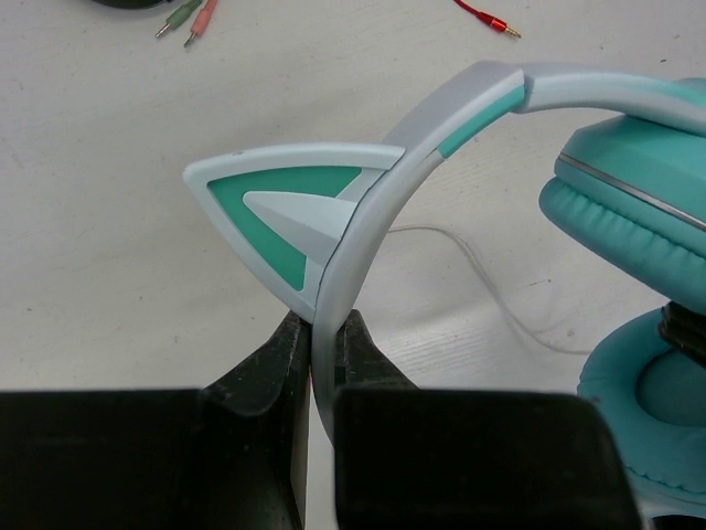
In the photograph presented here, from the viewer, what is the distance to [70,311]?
0.361 meters

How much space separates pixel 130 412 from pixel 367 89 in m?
0.357

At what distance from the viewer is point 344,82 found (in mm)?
352

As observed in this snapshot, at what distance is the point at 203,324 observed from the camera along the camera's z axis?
0.362m

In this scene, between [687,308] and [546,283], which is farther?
[546,283]

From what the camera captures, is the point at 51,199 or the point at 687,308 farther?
the point at 51,199

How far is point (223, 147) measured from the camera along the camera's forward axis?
0.354m

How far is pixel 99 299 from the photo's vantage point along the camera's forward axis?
36.0 centimetres

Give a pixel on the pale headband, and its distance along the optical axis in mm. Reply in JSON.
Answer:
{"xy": [370, 210], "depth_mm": 107}

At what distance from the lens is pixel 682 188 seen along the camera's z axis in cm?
10.5

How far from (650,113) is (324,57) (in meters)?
0.297

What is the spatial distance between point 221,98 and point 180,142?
0.049 meters

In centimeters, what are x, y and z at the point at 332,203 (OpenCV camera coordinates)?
(-0.3, -1.6, 10.9)

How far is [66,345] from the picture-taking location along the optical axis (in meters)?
0.362

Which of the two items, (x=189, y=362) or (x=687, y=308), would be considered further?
(x=189, y=362)

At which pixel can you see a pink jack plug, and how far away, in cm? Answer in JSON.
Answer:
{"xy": [201, 21], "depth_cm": 34.2}

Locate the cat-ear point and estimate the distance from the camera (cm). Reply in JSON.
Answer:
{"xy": [276, 215], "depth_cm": 11.2}

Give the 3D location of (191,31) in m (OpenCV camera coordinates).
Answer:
(-0.123, -0.190, 0.343)

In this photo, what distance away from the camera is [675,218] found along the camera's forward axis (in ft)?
0.351

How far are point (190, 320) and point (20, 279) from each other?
14.7cm
